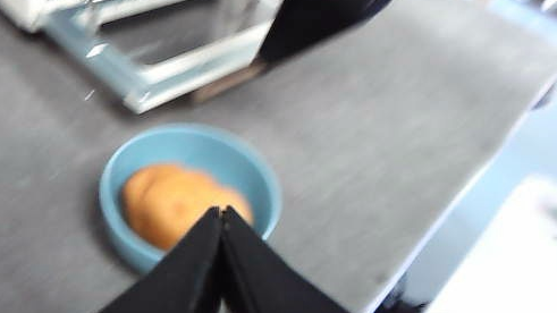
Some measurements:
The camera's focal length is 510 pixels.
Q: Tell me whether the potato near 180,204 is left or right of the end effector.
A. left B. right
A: A
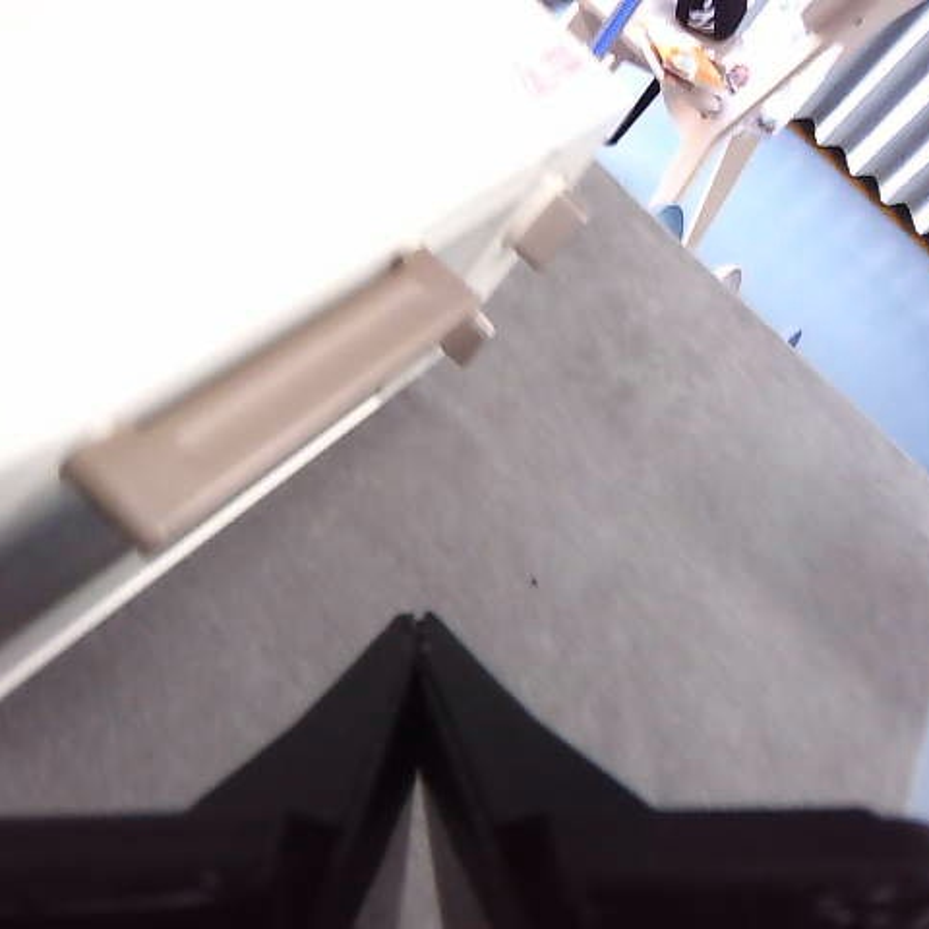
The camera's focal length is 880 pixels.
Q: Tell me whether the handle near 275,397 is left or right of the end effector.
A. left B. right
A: A
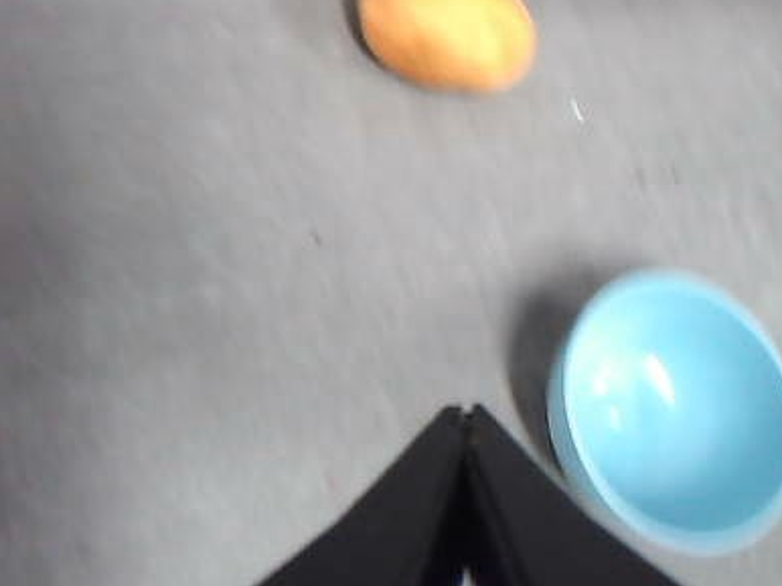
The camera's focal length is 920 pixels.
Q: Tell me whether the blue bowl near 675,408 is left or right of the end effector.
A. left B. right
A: B
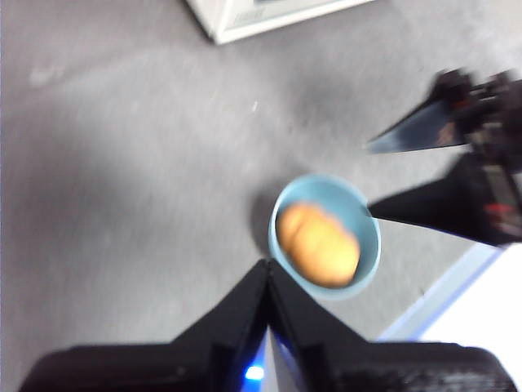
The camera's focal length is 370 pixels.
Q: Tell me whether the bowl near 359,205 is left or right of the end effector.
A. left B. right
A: B
